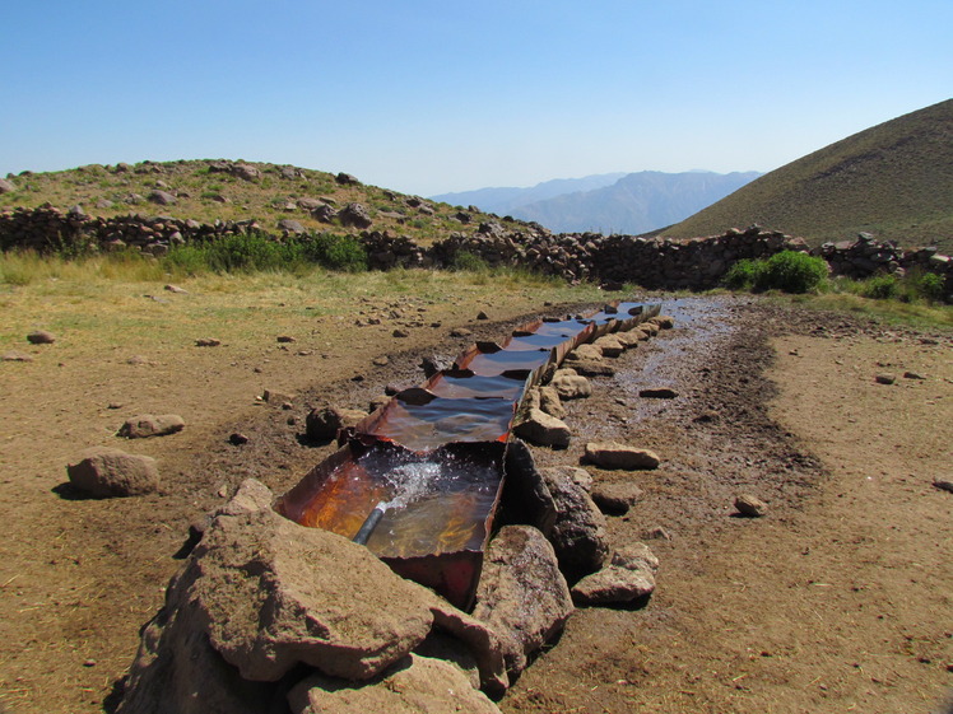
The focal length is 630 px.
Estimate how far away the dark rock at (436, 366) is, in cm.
643.0
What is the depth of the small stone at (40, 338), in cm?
709.4
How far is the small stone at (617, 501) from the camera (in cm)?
384.4
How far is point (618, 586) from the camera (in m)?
2.89
